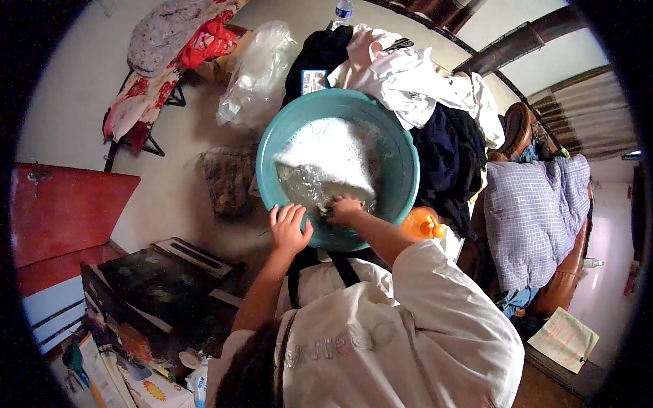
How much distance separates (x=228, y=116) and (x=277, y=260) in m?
0.736

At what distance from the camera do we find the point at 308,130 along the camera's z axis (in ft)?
1.891

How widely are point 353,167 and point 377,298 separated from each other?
438mm

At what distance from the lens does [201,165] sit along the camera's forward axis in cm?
105.5

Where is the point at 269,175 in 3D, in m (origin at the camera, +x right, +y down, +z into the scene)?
(-0.147, -0.094, 0.498)

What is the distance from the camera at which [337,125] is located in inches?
23.43

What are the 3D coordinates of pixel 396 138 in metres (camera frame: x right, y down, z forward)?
(0.192, -0.209, 0.539)

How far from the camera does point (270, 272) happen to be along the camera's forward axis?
42.8 centimetres

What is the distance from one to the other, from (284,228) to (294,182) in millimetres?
166

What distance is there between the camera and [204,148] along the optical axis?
1.105m

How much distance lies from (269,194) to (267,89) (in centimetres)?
48.5

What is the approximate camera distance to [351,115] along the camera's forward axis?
0.559m

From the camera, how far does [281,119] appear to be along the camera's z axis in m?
0.474

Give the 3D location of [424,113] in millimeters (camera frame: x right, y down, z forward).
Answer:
(261, -269, 474)

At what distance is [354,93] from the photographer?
18.50 inches

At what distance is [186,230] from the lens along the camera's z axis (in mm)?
1072

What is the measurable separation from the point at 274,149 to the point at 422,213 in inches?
16.53
